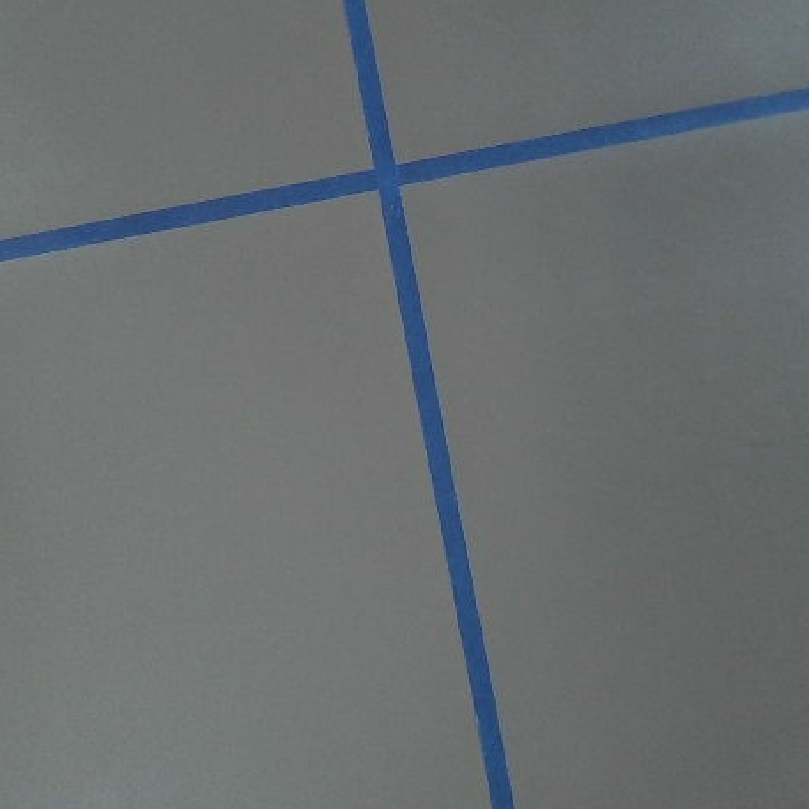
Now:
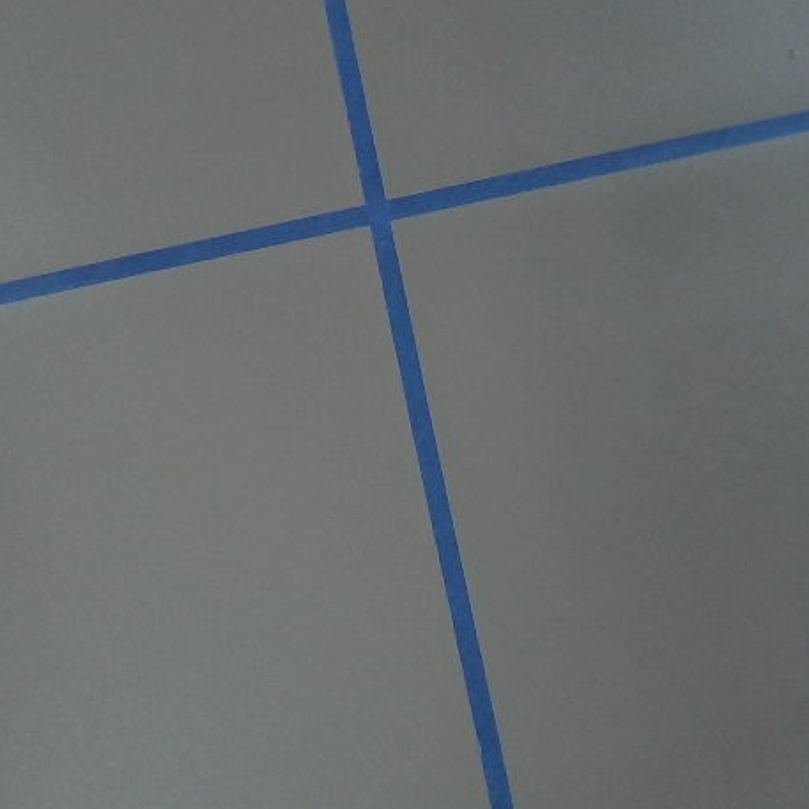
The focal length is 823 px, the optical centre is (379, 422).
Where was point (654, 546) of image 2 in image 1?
[658, 522]
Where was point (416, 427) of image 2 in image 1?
[421, 397]
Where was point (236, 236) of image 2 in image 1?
[241, 197]
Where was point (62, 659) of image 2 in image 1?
[55, 625]
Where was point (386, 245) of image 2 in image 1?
[395, 210]
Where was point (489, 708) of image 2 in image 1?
[488, 683]
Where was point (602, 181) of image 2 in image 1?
[616, 150]
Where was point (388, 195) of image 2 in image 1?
[397, 160]
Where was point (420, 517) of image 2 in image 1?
[422, 489]
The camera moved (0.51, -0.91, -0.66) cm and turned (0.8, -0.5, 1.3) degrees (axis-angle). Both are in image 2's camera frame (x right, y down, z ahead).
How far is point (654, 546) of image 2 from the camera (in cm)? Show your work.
Same point in image 1: (658, 522)
Lens distortion: small
Corrected for the turn = (658, 522) rotated by (-0.8, 0.5, -1.3) degrees = (669, 528)
Disparity in y = 528 - 546 = -18 px
Pixels from centre = 528 - 422 = 106 px
Depth = (focal length * move down - pixels from centre * move ahead) / disparity = (823 * (-0.91) - 106 * (-0.66)) / (-18) = (-748.93 - (-69.96)) / (-18) = -678.97 / (-18) = 37.7 cm
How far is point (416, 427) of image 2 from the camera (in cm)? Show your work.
Same point in image 1: (421, 397)
Lens distortion: small
Corrected for the turn = (421, 397) rotated by (-0.8, 0.5, -1.3) degrees = (428, 407)
Disparity in y = 407 - 427 = -20 px
Pixels from centre = 407 - 422 = -15 px
Depth = (focal length * move down - pixels from centre * move ahead) / disparity = (823 * (-0.91) - (-15) * (-0.66)) / (-20) = (-748.93 - 9.9) / (-20) = -758.83 / (-20) = 37.9 cm
